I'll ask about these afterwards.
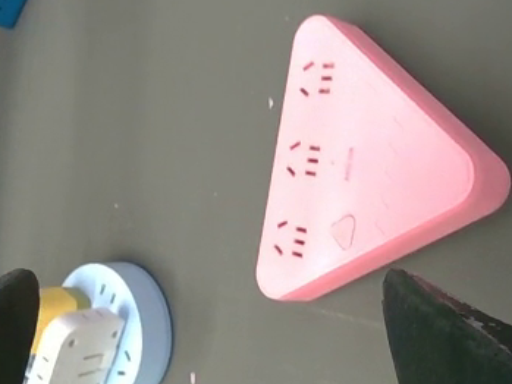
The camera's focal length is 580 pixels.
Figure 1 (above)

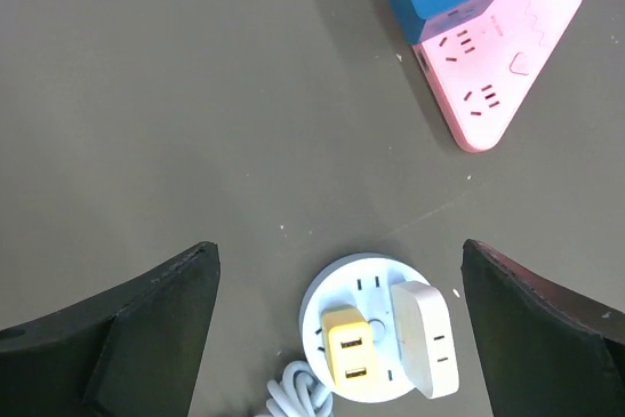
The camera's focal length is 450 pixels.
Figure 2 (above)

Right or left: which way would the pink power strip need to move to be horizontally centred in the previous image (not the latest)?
left

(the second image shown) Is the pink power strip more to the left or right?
right

